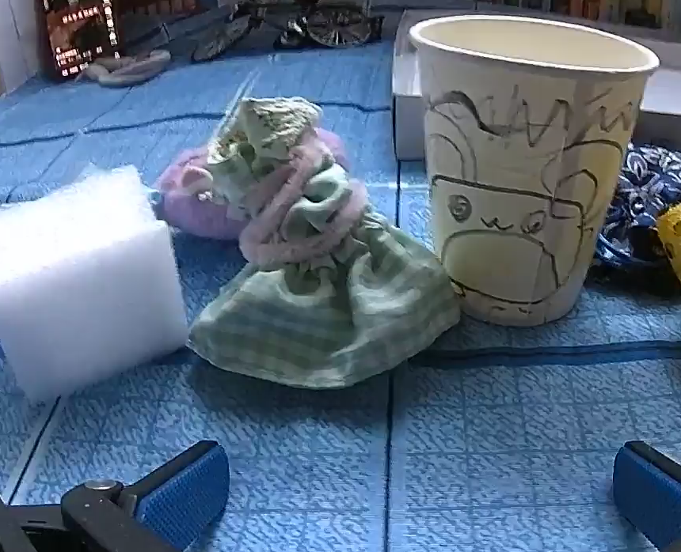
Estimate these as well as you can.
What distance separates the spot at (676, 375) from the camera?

The camera is 16.7cm from the spot at (676, 375).

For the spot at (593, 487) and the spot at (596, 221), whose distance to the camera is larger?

My answer is the spot at (596, 221).

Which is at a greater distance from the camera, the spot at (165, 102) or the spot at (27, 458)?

Probably the spot at (165, 102).

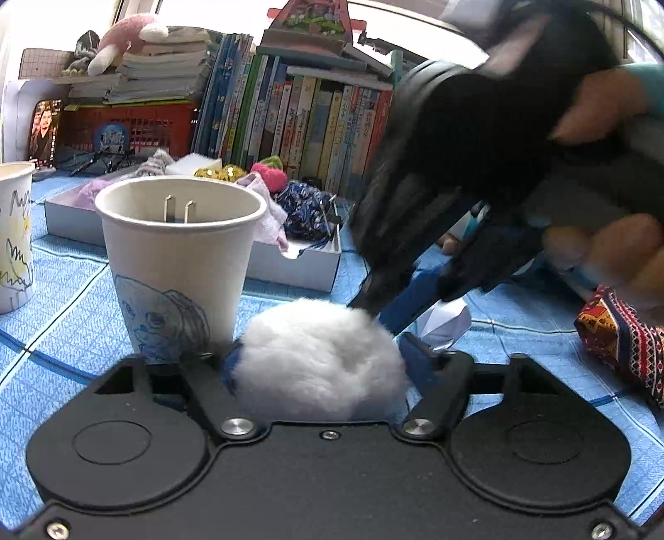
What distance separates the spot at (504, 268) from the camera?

The camera is 15.0cm from the spot at (504, 268).

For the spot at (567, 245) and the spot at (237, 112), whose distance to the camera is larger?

My answer is the spot at (237, 112).

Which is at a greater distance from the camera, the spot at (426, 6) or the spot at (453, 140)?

Probably the spot at (426, 6).

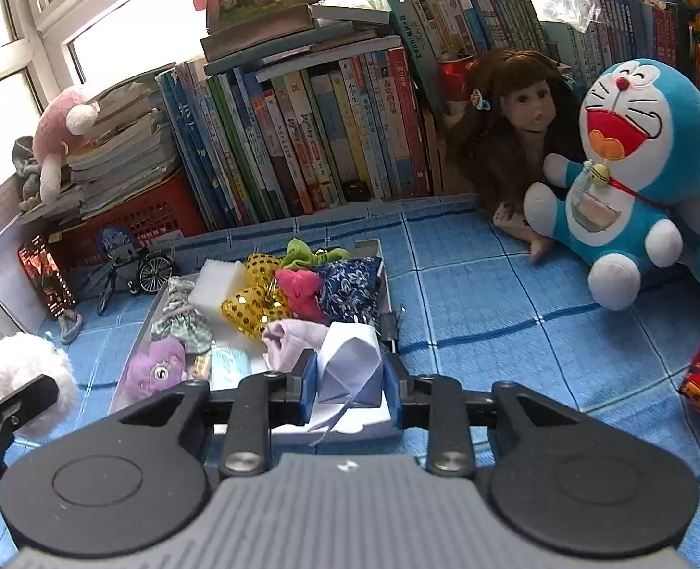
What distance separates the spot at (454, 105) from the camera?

The camera is 43.1cm from the spot at (454, 105).

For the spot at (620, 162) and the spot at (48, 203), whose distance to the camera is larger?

My answer is the spot at (48, 203).

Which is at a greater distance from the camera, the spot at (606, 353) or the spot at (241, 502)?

Probably the spot at (606, 353).

